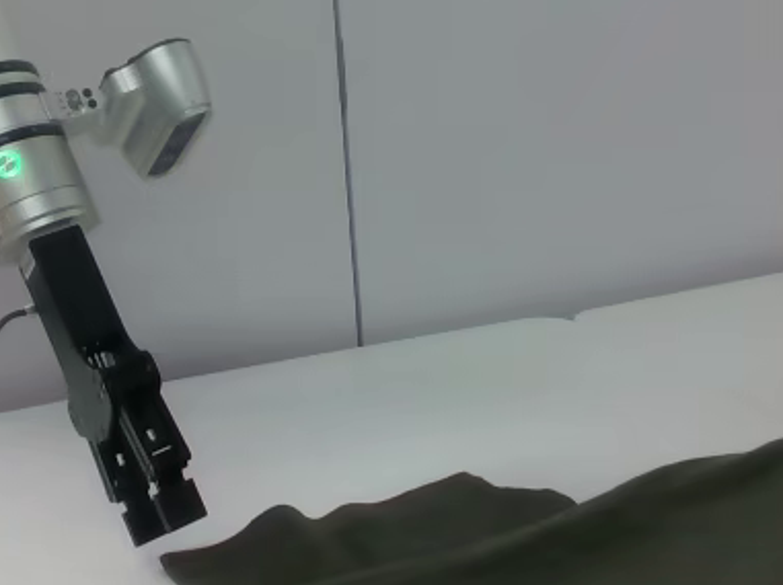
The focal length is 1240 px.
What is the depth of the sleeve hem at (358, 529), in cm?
65.6
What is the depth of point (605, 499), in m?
0.621
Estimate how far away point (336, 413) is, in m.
0.804
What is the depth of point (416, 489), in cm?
67.5
